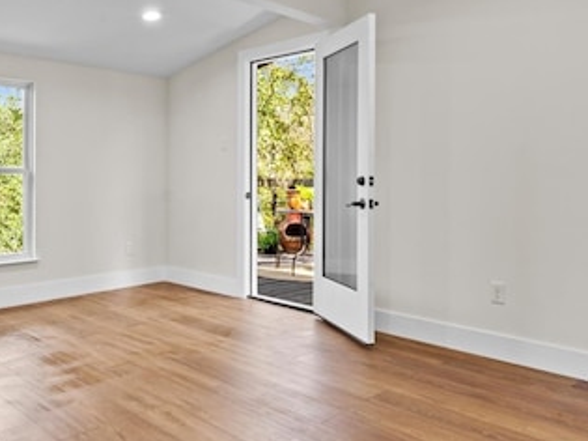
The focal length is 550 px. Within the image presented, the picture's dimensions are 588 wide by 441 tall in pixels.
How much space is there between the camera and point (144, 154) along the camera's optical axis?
5.47 m

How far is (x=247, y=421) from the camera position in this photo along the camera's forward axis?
8.31 ft

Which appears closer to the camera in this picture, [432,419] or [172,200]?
[432,419]

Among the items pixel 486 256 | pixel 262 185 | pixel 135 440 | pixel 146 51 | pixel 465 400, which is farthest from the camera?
pixel 262 185

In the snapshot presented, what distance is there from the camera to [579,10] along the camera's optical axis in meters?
3.08

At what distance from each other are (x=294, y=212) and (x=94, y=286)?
2823 mm

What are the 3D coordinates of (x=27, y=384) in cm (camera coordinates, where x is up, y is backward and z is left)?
(-85, -285, 141)

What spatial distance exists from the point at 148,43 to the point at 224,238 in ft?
6.25

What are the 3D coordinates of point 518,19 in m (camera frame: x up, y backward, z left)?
(1.18, -3.29, -1.29)

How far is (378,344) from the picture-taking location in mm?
3738

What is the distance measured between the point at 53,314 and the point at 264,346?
183 cm

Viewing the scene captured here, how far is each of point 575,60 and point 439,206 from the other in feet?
3.69

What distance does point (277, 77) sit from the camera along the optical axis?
762 centimetres

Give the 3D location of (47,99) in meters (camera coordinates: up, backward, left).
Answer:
(1.07, -4.62, 2.20)

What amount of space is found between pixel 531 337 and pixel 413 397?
918mm

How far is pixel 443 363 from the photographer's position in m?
3.40

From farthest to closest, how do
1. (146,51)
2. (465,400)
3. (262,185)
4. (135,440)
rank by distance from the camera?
(262,185) → (146,51) → (465,400) → (135,440)

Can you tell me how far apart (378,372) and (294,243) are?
372cm

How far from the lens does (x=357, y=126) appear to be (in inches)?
147

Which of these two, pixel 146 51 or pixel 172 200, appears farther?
pixel 172 200

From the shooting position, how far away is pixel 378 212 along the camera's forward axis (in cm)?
393

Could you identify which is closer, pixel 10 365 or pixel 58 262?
pixel 10 365

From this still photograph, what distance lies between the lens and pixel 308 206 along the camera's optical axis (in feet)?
24.9
